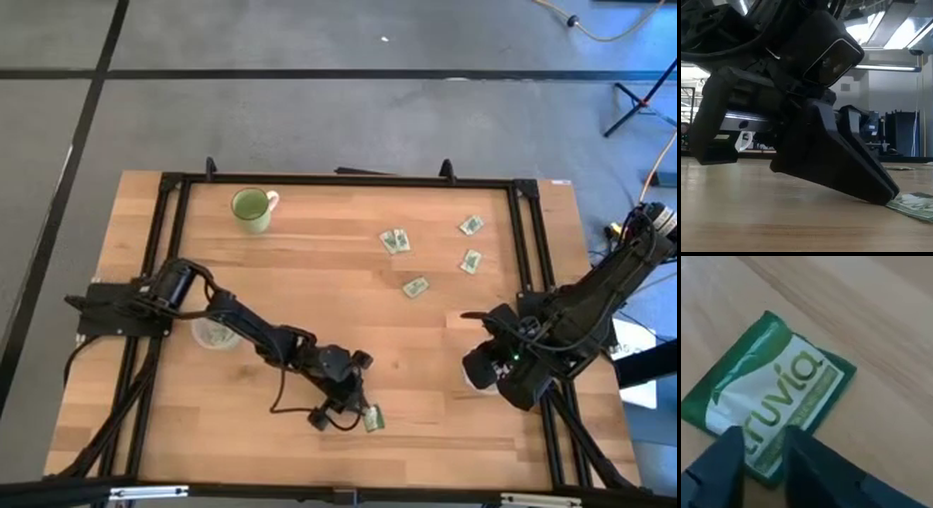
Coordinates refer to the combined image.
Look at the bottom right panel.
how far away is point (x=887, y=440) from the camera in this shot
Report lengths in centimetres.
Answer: Approx. 11.5 centimetres.
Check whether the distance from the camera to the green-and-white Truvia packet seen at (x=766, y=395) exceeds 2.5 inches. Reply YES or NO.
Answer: YES.
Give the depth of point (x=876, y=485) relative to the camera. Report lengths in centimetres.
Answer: Approx. 7.5 centimetres.
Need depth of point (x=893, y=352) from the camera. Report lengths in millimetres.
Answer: Approx. 134 millimetres.
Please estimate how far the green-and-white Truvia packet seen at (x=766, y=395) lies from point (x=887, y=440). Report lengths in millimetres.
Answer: Approx. 38 millimetres.
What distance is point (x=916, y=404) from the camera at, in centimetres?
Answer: Approx. 12.4 centimetres.
